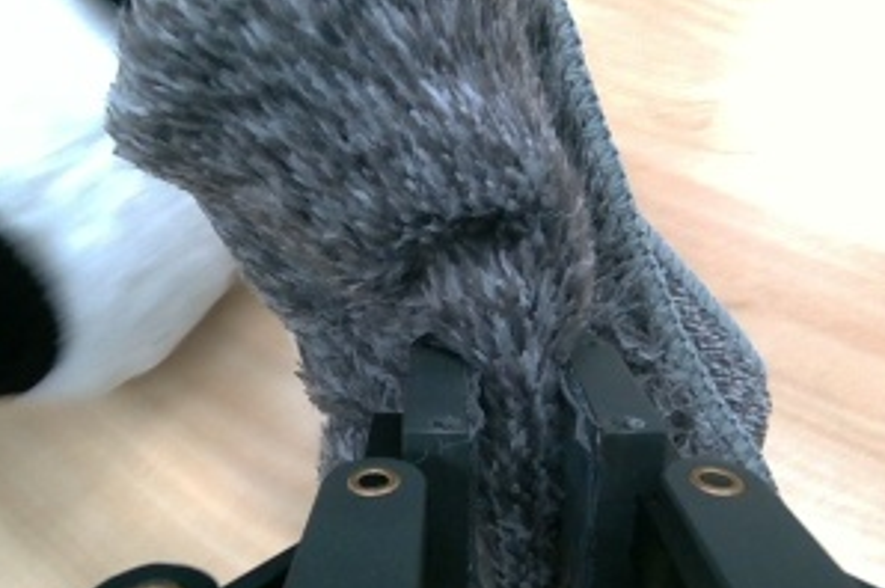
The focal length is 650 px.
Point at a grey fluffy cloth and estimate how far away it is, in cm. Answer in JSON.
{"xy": [369, 117], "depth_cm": 8.2}
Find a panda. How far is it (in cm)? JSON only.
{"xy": [28, 268], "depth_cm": 14.6}
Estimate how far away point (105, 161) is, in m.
0.153
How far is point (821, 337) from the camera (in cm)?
20.1
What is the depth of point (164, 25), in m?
0.076
